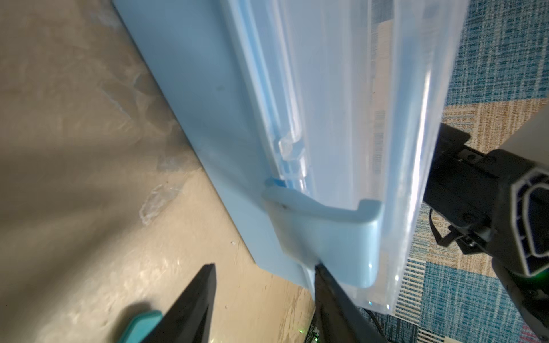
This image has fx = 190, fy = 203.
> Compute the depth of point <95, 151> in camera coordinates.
Approx. 8.7 centimeters
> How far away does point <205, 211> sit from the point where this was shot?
Approx. 14.6 centimeters
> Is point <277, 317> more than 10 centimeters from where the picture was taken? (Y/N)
Y
